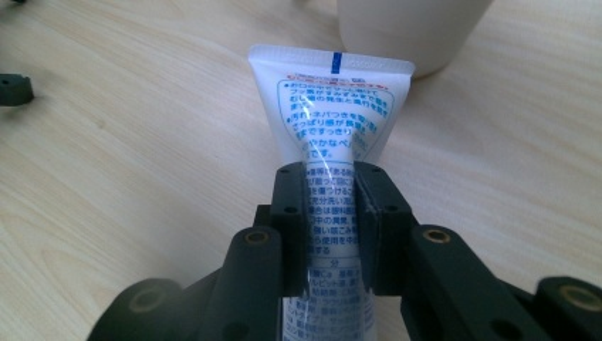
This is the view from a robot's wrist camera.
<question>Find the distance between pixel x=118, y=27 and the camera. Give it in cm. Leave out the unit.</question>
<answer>21.0</answer>
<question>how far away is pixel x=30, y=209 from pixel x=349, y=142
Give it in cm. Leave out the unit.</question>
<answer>20.9</answer>
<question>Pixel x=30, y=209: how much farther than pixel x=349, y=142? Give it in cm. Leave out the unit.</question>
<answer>9.1</answer>
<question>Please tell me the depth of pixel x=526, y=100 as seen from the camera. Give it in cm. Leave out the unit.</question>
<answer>15.9</answer>
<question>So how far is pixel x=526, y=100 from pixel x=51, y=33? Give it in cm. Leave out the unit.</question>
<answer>30.8</answer>
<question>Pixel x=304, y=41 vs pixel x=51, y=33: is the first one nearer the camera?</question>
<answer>Yes</answer>
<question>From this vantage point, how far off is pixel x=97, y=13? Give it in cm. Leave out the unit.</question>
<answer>21.6</answer>
